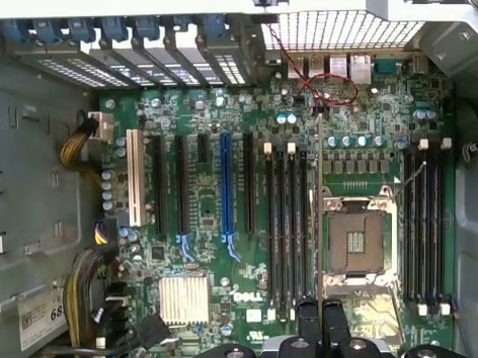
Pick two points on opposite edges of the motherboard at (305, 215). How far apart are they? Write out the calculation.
Actual size ≈ 30.8 cm
Endpoints: (117, 237), (453, 198)
Size in pixels = √((453 - 117)² + (237 - 198)²) = 338 px
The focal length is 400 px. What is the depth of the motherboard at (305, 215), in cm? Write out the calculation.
Distance from the camera = focal length · actual size / size in pixels = 400 · 30.8 / 338 = 36.4 cm
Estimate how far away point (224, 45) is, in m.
0.249
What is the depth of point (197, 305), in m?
0.366
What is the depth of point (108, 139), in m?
0.354
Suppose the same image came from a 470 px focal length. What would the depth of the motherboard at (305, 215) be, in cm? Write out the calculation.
Distance from the camera = focal length · actual size / size in pixels = 470 · 30.8 / 338 = 42.8 cm
